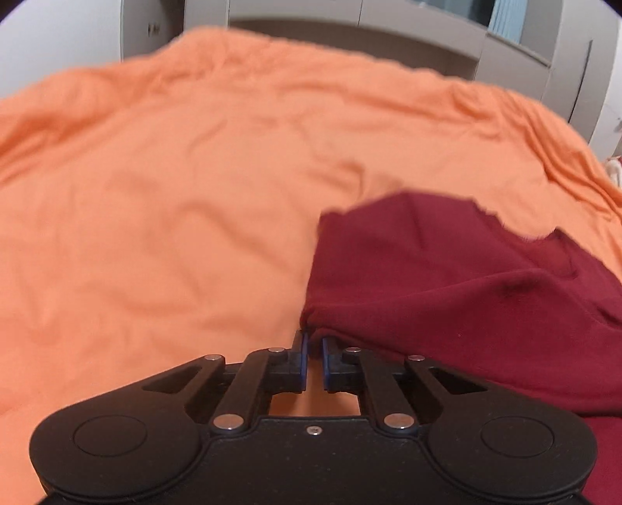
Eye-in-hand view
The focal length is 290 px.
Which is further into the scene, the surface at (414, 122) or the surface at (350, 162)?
surface at (414, 122)
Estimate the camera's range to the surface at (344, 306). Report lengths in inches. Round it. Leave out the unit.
7
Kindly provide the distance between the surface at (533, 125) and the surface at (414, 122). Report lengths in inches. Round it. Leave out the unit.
15
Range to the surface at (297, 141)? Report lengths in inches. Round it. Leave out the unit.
15
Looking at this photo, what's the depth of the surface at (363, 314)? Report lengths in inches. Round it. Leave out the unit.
6
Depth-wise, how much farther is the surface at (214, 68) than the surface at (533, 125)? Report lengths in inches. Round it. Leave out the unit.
5
